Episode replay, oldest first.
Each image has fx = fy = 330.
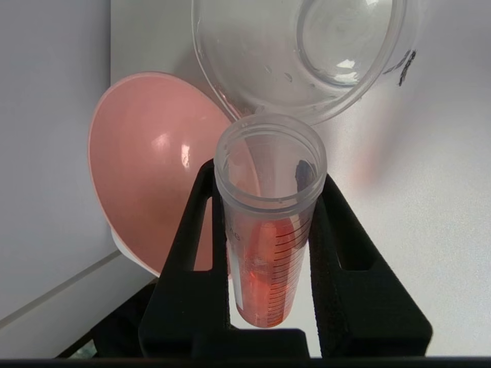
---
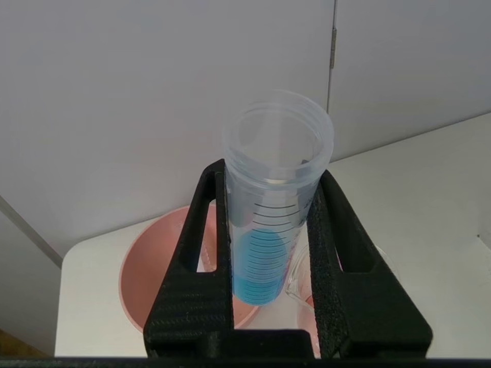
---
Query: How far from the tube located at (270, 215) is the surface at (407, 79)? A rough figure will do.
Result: ~408 millimeters
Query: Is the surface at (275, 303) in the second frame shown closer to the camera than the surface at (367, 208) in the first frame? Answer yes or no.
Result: no
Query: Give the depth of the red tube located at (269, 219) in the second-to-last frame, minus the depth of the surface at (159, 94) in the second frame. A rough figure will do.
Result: -235 millimeters
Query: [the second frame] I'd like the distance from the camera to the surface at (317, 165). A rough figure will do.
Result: ~100 millimeters
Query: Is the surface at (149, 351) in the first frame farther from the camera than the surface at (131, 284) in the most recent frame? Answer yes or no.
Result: no
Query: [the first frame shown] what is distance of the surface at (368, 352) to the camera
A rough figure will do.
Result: ~66 millimeters
